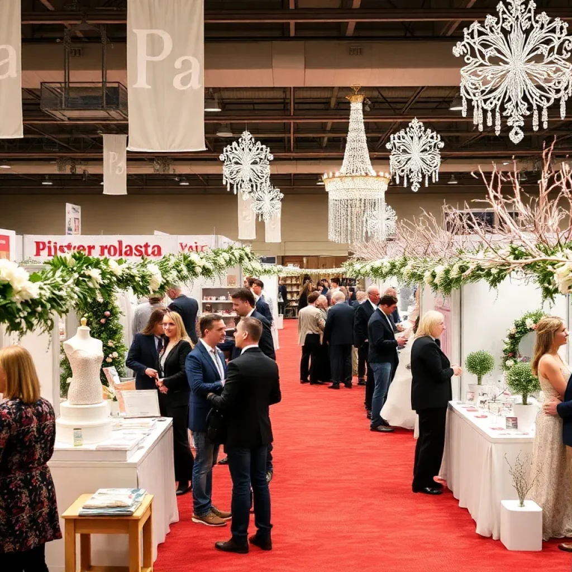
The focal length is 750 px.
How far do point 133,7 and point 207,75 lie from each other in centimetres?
411

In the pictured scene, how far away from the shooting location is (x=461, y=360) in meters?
6.85

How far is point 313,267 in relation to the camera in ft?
96.6

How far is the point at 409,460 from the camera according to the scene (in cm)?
739

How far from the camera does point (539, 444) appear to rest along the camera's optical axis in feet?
16.0

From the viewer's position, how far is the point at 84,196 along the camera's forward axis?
27.7 m

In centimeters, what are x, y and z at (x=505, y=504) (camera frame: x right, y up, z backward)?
(142, -142, -488)

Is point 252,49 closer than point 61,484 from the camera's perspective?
No

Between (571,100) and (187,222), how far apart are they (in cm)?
1571

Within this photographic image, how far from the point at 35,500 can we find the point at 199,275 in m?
5.45

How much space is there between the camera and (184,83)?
21.2ft

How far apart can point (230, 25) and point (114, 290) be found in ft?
21.8

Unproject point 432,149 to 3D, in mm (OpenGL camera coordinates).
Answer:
(2337, 2177, -11992)

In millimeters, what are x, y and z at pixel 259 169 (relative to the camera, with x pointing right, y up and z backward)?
(-500, 2194, -14172)

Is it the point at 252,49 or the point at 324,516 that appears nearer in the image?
the point at 324,516

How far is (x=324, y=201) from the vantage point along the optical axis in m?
28.5

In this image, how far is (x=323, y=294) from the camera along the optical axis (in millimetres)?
20078

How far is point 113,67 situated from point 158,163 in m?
10.3

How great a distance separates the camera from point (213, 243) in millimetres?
12812

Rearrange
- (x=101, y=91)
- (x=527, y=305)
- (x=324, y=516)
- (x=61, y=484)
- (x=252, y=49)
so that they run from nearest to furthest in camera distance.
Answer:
(x=61, y=484)
(x=324, y=516)
(x=527, y=305)
(x=101, y=91)
(x=252, y=49)

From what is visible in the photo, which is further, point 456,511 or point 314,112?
point 314,112

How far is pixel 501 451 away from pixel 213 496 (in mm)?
2370

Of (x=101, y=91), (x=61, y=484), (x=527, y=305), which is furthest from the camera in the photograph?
(x=101, y=91)
